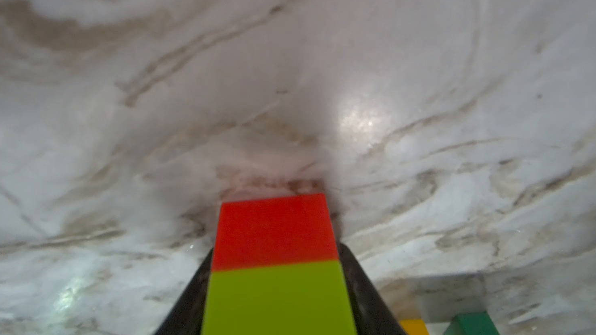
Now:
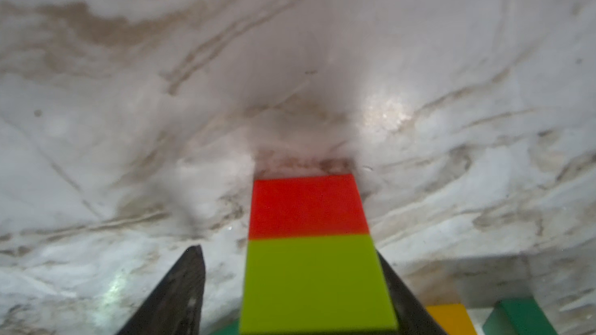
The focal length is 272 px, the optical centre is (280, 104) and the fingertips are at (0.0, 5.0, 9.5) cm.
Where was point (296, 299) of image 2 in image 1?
[256, 332]
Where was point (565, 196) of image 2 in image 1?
[520, 220]
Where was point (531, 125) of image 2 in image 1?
[493, 154]
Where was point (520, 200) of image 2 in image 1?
[480, 223]
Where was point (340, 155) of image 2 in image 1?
[309, 176]
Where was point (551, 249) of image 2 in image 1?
[505, 268]
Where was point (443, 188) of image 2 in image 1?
[409, 210]
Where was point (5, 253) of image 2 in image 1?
out of view
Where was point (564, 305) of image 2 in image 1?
[513, 318]
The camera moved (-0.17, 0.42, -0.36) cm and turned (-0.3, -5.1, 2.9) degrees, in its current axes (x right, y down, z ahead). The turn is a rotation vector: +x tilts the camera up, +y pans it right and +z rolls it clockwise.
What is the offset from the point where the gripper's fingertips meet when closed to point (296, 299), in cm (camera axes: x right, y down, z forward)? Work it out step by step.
Same point in image 1: (256, 332)
Lens distortion: small
Without the rotation = (256, 332) rotated by (0.3, 5.1, -2.9) degrees = (292, 329)
Disparity in y = 329 − 299 = 30 px
Pixels from centre = 329 − 104 = 225 px
Depth = (focal length × move down − pixels from centre × move ahead) / disparity = (272 × 0.42 − 225 × (-0.36)) / 30 = (114.24 − (-81)) / 30 = 195.24 / 30 = 6.5 cm
Right of the camera ≈ 0.4 cm
Down from the camera ≈ 4.4 cm
Offset = (right, down, depth) − fingertips = (0.4, 4.4, 6.5) − (0.0, 5.0, 9.5) = (0.4, -0.6, -3.0) cm
If I closed now, would that point be between the fingertips? no
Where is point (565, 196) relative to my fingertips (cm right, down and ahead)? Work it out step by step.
Same point in image 1: (520, 220)
Lens distortion: small, but non-square pixels can throw off triangulation
Depth ≈ 9.0 cm
Right of the camera ≈ 9.5 cm
Down from the camera ≈ 2.8 cm
Offset = (right, down, depth) − fingertips = (9.5, 2.8, 9.0) − (0.0, 5.0, 9.5) = (9.5, -2.2, -0.5) cm
If I closed now, would that point be between the fingertips? no
